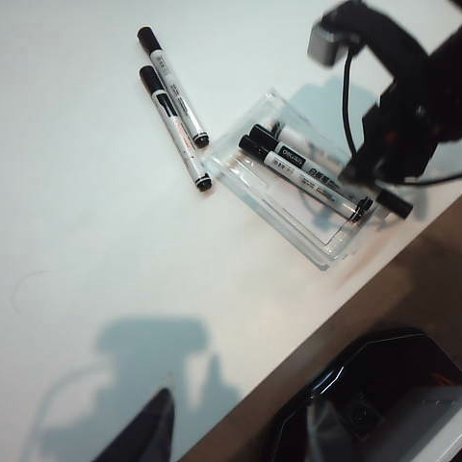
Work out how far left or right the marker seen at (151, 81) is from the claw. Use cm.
12.9 centimeters to the left.
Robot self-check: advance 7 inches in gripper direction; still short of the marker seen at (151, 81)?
Yes.
